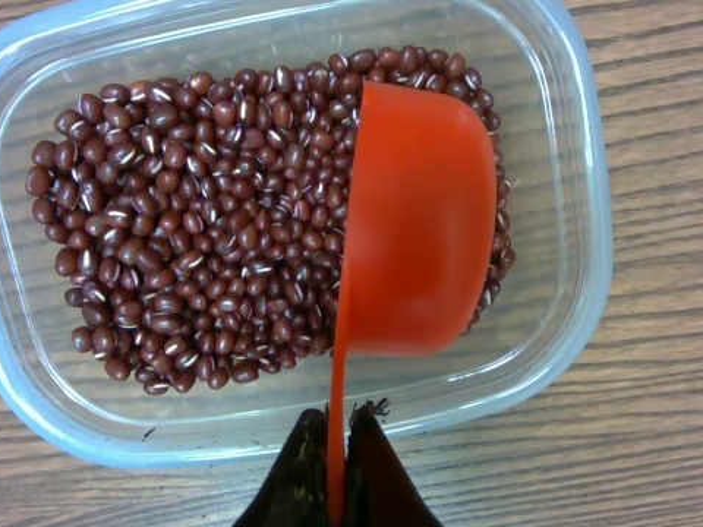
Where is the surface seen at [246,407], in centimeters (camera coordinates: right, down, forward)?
(-4.3, 6.0, 19.7)

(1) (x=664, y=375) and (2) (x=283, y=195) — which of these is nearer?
(2) (x=283, y=195)

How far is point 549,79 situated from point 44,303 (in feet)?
0.710

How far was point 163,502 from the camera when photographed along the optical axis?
0.202m

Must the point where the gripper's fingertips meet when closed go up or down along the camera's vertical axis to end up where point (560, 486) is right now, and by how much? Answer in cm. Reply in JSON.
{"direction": "down", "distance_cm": 6.1}

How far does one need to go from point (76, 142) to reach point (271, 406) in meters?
0.121

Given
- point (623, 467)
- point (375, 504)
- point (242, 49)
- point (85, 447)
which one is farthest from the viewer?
point (623, 467)

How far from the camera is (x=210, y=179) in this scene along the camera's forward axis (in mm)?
140

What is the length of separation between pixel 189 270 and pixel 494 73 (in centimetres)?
13.2

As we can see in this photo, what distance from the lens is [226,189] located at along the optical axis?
14.1cm

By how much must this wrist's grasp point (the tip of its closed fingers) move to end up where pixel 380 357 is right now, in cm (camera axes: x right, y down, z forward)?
(1.2, 0.4, 10.0)

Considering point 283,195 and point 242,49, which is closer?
point 283,195

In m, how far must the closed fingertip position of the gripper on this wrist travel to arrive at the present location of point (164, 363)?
0.074

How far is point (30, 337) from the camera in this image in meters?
0.192

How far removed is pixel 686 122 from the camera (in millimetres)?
181

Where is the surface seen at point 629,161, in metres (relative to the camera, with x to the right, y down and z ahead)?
(0.108, -0.040, 0.184)

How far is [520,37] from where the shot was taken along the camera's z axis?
0.176 metres

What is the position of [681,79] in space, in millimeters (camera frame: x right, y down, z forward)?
(126, -70, 179)

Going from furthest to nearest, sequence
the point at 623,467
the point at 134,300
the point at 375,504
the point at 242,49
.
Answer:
the point at 623,467
the point at 242,49
the point at 134,300
the point at 375,504

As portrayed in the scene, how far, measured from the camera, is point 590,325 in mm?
116

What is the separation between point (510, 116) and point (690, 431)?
151 millimetres

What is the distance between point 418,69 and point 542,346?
0.120 metres

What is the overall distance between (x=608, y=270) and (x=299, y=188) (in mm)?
86

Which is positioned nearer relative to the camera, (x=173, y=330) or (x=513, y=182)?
(x=173, y=330)

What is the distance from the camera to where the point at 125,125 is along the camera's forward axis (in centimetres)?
13.4

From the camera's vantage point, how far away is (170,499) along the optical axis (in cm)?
20.2

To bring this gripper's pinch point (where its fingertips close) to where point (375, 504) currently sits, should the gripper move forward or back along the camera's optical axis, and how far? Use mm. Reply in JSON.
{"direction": "back", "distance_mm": 36}
